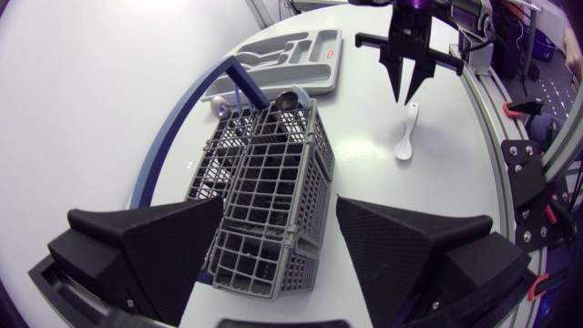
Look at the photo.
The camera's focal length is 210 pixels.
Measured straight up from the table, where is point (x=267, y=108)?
It's 0.12 metres up.

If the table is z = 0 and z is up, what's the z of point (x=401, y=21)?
Its height is 0.17 metres.

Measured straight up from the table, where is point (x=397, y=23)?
It's 0.17 metres up.

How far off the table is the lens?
It's 0.27 metres up.

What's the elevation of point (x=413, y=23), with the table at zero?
It's 0.17 metres up.

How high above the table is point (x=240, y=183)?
Its height is 0.12 metres.

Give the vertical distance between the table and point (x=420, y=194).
Its height is 0.00 metres.

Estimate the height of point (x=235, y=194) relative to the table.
It's 0.12 metres up.

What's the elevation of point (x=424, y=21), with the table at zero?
It's 0.17 metres up.

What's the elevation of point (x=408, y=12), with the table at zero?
Its height is 0.18 metres.

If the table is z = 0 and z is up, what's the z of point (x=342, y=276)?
Its height is 0.00 metres.

